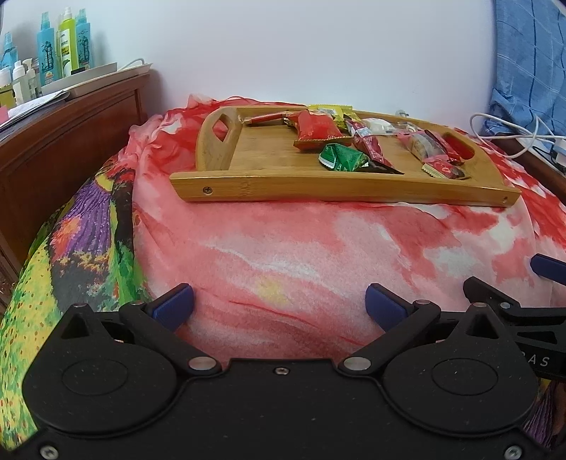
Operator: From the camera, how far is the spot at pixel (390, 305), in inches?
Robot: 4.3 in.
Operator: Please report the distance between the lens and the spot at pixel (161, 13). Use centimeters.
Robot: 43.7 cm.
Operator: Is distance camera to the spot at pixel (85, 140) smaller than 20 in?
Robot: Yes.
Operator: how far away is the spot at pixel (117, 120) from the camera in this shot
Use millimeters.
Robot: 401 mm.
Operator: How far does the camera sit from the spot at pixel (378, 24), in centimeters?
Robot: 47.4 cm.
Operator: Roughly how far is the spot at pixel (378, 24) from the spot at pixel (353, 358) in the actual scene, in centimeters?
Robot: 69.6 cm.
